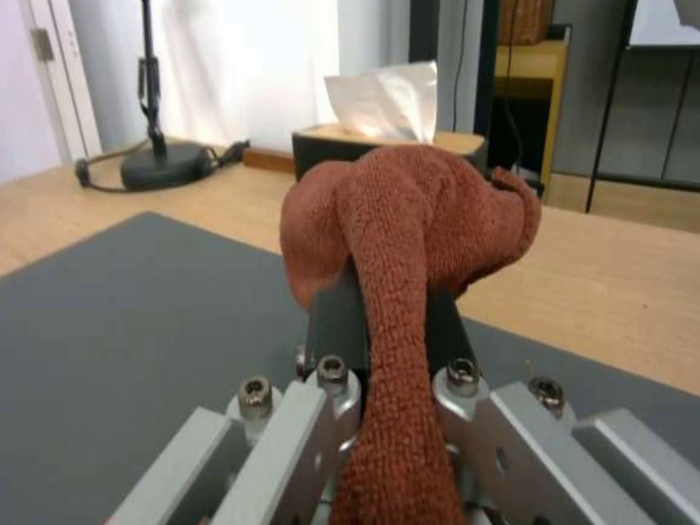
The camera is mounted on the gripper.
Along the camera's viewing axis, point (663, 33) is 164.0 centimetres out.
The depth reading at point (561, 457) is 6.8 centimetres.
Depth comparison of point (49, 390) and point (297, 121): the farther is point (297, 121).
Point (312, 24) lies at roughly 62.2 centimetres from the camera.
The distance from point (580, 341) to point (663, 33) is 187.1 centimetres.
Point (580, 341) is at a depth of 32.4 centimetres.
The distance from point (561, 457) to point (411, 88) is 41.8 centimetres.
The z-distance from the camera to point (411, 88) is 44.7 centimetres.
